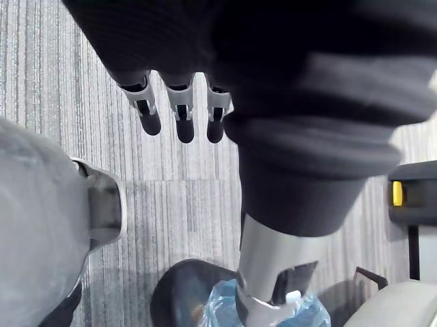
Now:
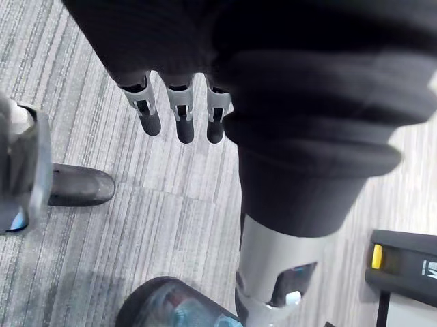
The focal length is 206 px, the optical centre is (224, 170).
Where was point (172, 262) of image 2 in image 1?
[190, 244]
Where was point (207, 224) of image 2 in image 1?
[215, 201]
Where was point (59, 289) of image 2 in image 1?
[91, 290]
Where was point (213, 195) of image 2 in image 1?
[214, 172]
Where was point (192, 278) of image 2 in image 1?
[213, 254]
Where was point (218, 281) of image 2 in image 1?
[240, 251]
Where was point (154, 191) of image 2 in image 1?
[156, 182]
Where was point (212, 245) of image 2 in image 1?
[226, 220]
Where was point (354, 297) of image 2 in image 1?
[381, 238]
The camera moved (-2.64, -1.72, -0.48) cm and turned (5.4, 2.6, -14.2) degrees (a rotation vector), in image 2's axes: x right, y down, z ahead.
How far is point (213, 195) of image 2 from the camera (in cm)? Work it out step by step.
Same point in image 1: (214, 172)
Lens distortion: small
Corrected for the turn = (214, 172) rotated by (-5.4, -2.6, 14.2) degrees = (202, 188)
Parallax in x = 202 - 213 = -11 px
Pixels from centre = 202 - 224 = -22 px
Depth = (focal length * move right - pixels from centre * move ahead) / parallax = (206 * (-2.64) - (-22) * (-0.48)) / (-11) = (-543.84 - 10.56) / (-11) = -554.4 / (-11) = 50.4 cm
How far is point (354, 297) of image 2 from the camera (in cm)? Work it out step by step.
Same point in image 1: (381, 238)
Lens distortion: small
Corrected for the turn = (381, 238) rotated by (-5.4, -2.6, 14.2) degrees = (350, 294)
Parallax in x = 350 - 354 = -4 px, too small to triangulate
Estimated depth ≈ 99.9 cm
